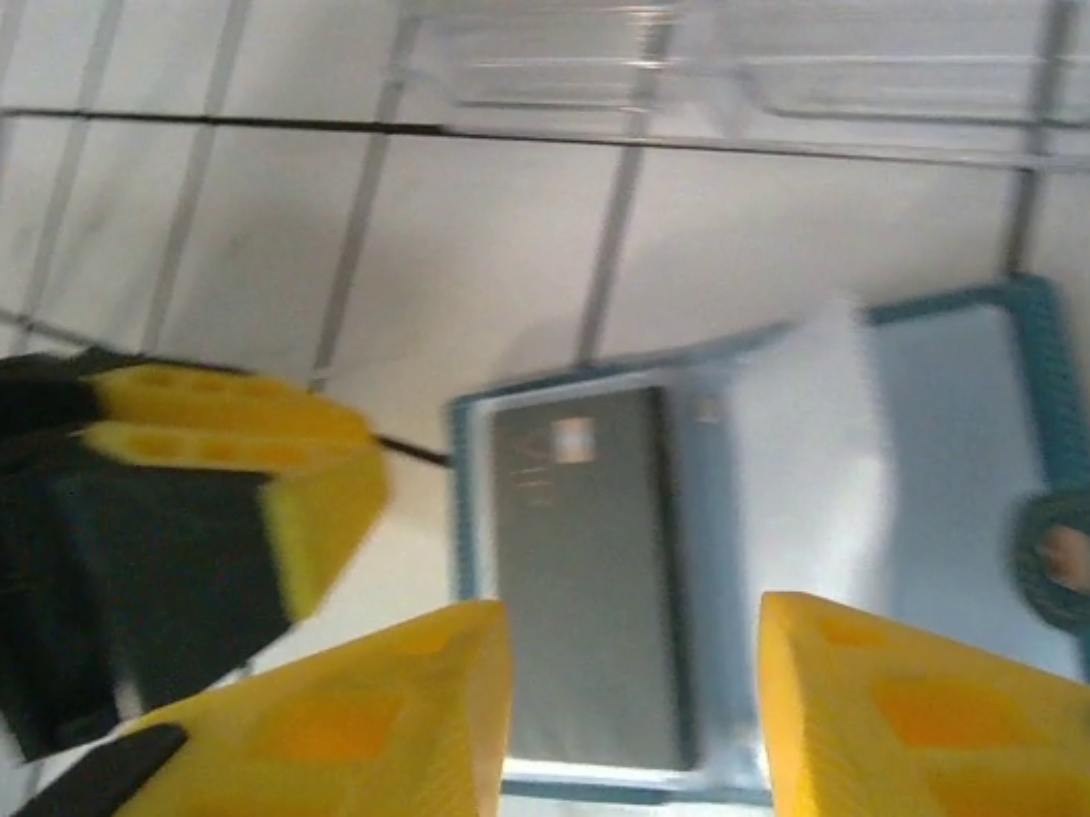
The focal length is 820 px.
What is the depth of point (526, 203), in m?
0.24
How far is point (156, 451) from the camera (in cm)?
16.4
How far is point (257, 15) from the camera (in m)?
0.32
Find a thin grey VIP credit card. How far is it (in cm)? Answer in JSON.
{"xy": [582, 466], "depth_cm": 20.5}
